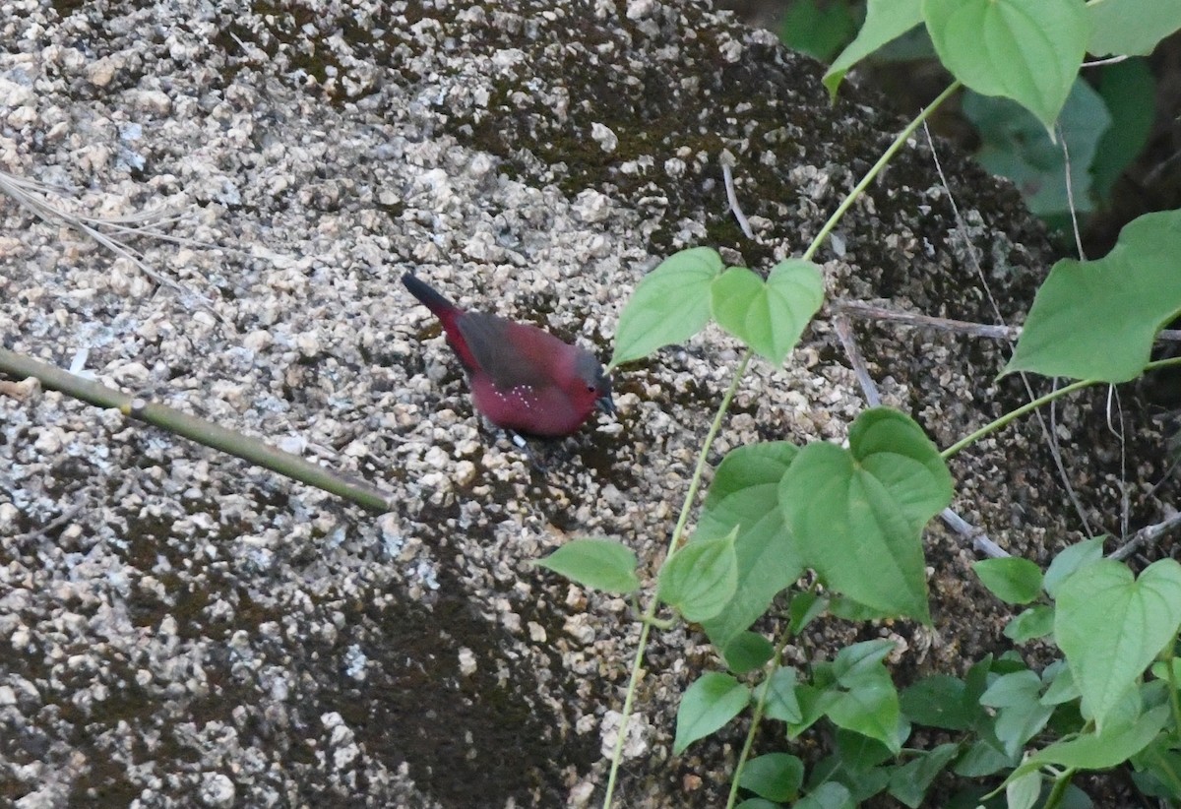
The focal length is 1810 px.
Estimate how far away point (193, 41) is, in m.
0.982
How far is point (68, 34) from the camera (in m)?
0.961
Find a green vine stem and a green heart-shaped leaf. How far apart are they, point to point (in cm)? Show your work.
Green vine stem: pixel (876, 169), depth ~ 73.1 cm
Green heart-shaped leaf: pixel (869, 509), depth ~ 72.0 cm
Gap in the image plane ~ 13.7 cm
Depth gap = 73.1 - 72.0 = 1.1 cm
Distance = sqrt(gap in the image plane**2 + depth gap**2) = sqrt(13.7**2 + 1.1**2) = 13.7 cm
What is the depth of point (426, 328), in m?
0.921
